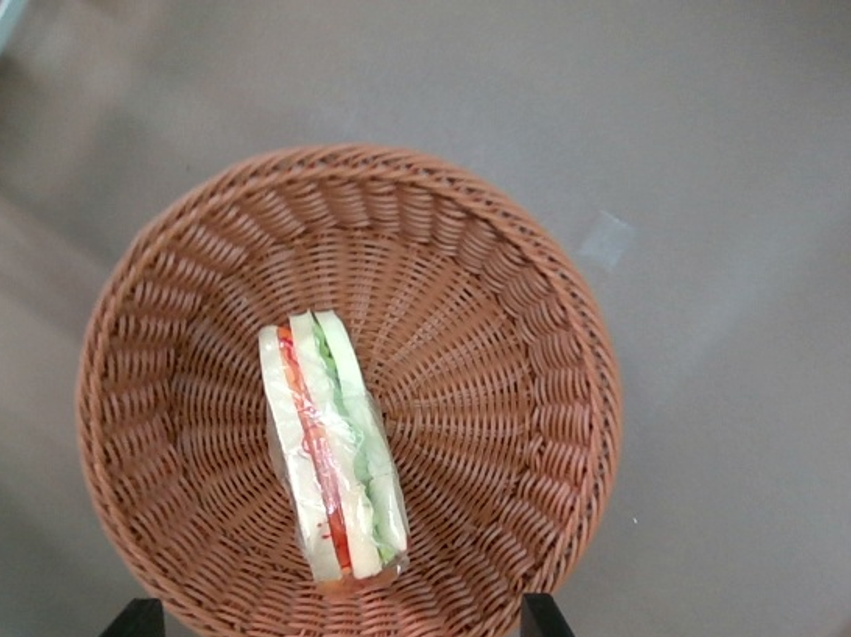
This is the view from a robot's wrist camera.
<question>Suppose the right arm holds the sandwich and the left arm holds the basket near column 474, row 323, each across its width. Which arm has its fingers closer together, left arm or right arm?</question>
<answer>Right arm.</answer>
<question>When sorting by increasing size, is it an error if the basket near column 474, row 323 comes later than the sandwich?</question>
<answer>No.</answer>
